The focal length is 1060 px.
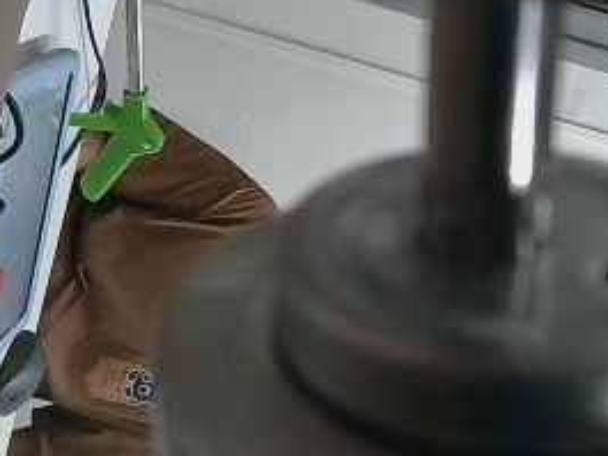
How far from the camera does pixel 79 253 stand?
61.43 inches

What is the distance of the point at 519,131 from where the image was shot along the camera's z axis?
137 mm

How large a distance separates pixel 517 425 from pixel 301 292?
0.107 ft

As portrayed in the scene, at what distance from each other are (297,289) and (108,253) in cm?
145.6

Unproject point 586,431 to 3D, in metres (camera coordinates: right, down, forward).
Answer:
(0.033, 0.024, 0.123)

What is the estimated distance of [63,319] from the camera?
61.96 inches

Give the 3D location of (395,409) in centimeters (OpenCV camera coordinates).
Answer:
(1.1, 2.2, 12.7)

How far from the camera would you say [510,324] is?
0.13m

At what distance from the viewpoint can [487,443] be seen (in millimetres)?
124

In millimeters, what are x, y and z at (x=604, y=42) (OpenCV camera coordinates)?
(161, -100, 560)

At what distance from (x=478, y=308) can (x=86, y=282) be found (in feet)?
4.85

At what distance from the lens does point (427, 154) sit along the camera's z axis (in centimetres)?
14.5

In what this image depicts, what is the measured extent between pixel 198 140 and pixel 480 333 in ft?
5.01

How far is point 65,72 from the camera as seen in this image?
101.7 cm

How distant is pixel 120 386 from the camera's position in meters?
1.63

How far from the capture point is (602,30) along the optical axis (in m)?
0.56

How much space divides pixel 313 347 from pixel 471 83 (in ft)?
0.13
